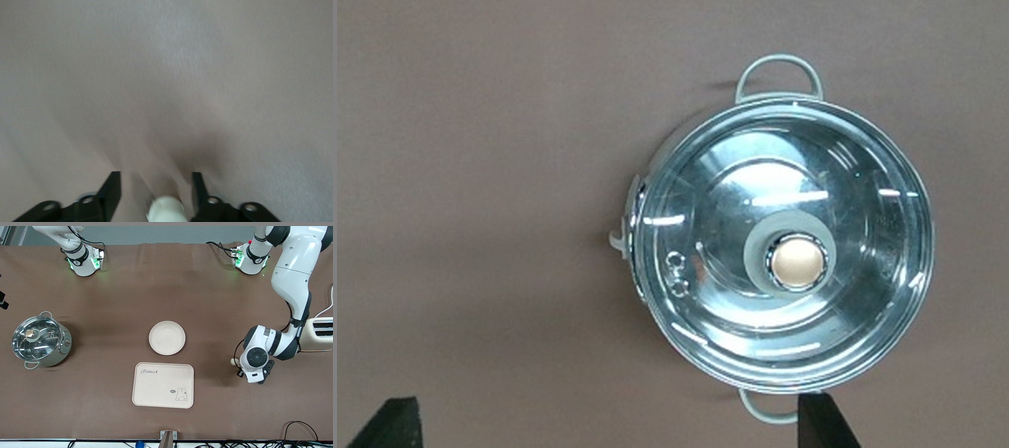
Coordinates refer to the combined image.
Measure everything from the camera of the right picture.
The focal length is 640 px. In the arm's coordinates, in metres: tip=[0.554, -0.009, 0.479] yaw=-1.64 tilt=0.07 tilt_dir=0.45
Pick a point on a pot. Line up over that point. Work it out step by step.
Pot: at (782, 255)
Spot straight below the gripper: (651, 222)
Offset right in the picture: about 0.098 m
Offset up in the picture: about -0.018 m
Picture right, in the arm's axes = (cos(yaw), sin(yaw)) = (cos(-1.64), sin(-1.64)) = (-0.069, -0.998)
Picture up, in the arm's axes = (-sin(yaw), cos(yaw)) = (0.998, -0.069)
Move = offset right * picture right + offset up * picture up = 0.098 * (-0.069, -0.998) + (-0.018) * (0.998, -0.069) = (-0.025, -0.097) m
Goal = tip + move = (0.554, -0.009) + (-0.025, -0.097) = (0.529, -0.106) m
Distance to move = sqrt((-0.025)^2 + (-0.097)^2) = 0.100 m
Already lined up (within 0.02 m)? 0.100 >= 0.02, so no
